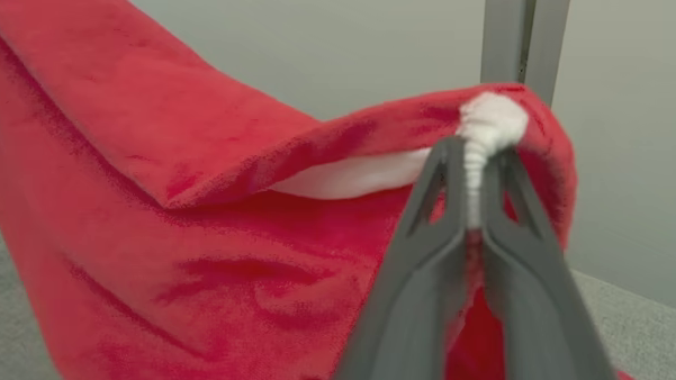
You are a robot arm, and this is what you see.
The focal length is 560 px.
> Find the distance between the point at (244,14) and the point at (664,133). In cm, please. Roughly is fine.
49 cm or so.
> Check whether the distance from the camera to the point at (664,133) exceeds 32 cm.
Yes
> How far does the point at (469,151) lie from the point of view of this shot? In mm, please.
96 mm from the camera.
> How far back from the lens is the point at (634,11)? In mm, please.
Approximately 409 mm.
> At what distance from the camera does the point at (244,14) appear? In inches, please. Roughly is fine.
About 27 in.
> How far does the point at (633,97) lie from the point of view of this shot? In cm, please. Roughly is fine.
I'd say 45 cm.
